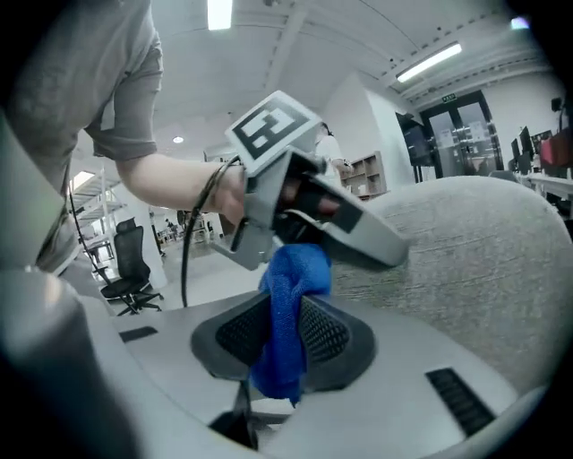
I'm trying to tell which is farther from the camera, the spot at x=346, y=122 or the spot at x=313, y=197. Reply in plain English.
The spot at x=346, y=122 is the farther one.
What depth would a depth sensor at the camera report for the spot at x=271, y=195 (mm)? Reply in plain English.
It's 99 millimetres away.
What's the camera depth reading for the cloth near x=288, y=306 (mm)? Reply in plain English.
I'd say 85 millimetres.
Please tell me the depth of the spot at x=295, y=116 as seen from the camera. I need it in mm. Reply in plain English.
89 millimetres, roughly.
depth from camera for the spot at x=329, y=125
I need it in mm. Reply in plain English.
Estimated at 2401 millimetres.
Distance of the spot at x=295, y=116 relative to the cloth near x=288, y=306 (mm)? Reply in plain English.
The distance is about 141 millimetres.
